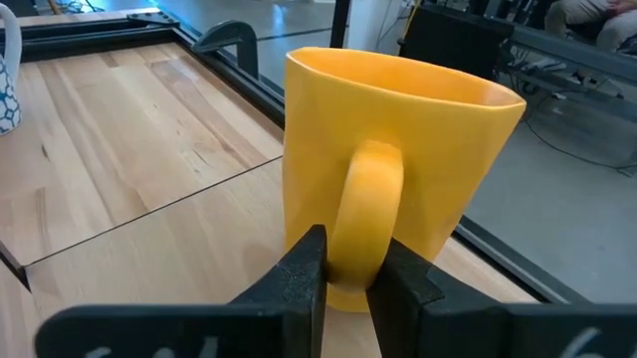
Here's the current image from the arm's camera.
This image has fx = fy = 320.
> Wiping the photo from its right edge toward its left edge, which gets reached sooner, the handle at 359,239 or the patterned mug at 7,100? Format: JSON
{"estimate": "the handle"}
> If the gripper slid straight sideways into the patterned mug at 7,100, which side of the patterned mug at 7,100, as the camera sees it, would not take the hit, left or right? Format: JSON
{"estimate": "left"}
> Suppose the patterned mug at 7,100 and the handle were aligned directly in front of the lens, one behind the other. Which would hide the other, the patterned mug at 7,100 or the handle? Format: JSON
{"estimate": "the handle"}
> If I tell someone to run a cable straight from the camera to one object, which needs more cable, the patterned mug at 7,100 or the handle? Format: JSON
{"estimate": "the patterned mug"}
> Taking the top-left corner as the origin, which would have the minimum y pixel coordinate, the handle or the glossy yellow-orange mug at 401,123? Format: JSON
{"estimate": "the glossy yellow-orange mug"}
